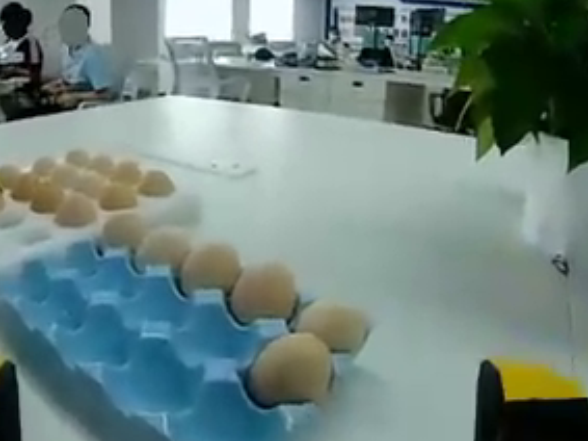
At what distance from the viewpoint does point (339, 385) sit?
26.0 cm

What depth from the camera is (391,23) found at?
16.987 ft

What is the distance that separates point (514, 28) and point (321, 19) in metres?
5.73

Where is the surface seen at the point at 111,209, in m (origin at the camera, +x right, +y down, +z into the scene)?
(-0.178, -0.008, 0.401)

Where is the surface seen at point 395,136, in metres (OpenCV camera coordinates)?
(0.235, -0.187, 0.970)

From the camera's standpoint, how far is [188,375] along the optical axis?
0.725ft

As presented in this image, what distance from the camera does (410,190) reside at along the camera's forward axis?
24.14 inches

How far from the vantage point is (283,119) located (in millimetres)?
1074

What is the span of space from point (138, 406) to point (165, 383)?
1.08 inches

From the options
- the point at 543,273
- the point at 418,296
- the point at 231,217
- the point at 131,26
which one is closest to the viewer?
the point at 418,296

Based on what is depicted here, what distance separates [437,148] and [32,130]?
35.41 inches

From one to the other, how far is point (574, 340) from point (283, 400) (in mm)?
245

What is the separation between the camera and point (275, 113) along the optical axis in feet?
3.85

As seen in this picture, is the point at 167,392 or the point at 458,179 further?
the point at 458,179

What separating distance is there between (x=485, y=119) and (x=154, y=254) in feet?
1.20

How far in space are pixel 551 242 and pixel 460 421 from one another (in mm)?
284

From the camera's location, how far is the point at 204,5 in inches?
193.98

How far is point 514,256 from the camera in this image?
1.397 feet

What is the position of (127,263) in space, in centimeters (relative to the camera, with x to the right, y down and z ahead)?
(-12.2, 3.4, 30.7)

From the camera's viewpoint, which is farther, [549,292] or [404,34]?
[404,34]

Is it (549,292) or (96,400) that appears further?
(549,292)

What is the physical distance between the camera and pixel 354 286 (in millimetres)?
371

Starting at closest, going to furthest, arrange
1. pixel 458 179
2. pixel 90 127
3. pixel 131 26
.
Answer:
pixel 458 179 < pixel 90 127 < pixel 131 26
